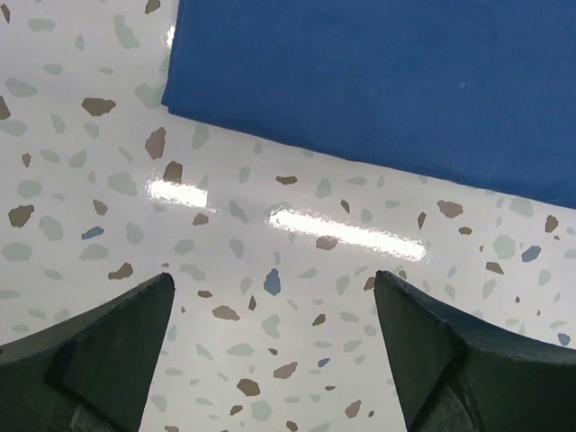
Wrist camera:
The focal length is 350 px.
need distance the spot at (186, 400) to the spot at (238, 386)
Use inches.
Around 1.8 inches.
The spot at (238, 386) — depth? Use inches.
Around 11.4 inches.
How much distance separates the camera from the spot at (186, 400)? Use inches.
Around 11.4 inches.
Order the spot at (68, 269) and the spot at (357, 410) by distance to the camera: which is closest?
The spot at (68, 269).
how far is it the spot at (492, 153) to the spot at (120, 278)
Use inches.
Around 10.8 inches.
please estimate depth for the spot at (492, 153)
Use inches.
Around 9.2 inches.
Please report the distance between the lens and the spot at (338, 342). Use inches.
Around 11.1 inches.
